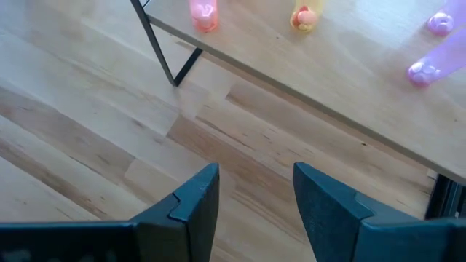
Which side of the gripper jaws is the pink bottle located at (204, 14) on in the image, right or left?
Left.
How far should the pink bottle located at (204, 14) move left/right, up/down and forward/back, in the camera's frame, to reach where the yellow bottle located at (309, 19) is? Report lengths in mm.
90 millimetres right, 0 millimetres down, 8 millimetres forward.
